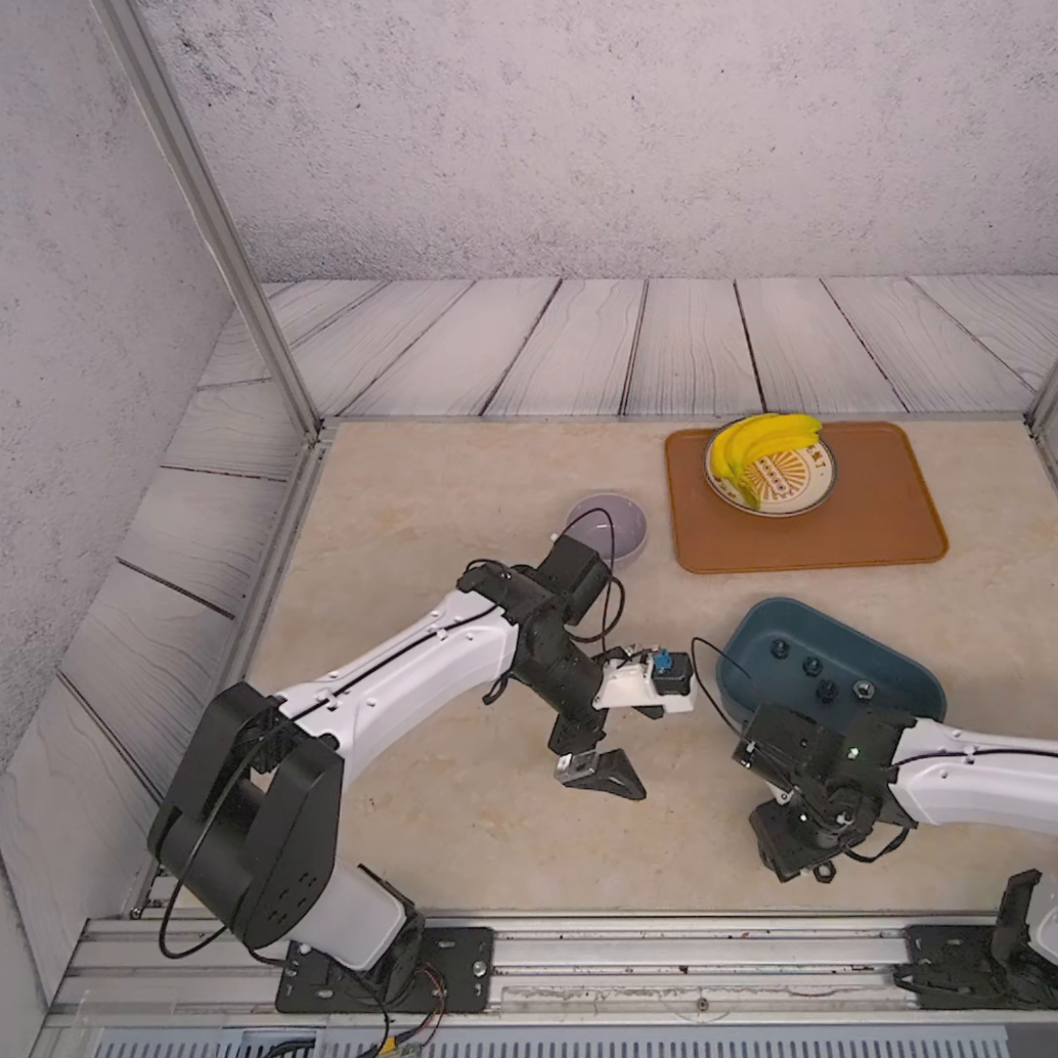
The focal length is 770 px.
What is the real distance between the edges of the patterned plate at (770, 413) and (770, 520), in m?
0.16
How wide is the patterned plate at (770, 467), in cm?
20.5
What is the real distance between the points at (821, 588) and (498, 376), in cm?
58.0
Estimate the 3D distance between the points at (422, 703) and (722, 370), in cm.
79.3
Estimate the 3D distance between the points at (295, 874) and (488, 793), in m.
0.45
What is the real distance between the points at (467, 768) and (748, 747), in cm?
37.4
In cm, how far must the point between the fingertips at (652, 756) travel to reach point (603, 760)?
9.5
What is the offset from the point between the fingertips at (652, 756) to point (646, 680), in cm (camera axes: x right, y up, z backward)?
-0.7, 9.7, 8.4
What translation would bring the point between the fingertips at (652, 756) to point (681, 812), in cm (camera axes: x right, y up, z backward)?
3.5, -9.2, -8.5
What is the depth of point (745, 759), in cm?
68.1
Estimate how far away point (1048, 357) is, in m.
1.18
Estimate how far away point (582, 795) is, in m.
0.85
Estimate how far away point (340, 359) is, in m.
1.18
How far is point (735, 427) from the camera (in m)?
1.15
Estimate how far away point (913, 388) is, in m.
1.23
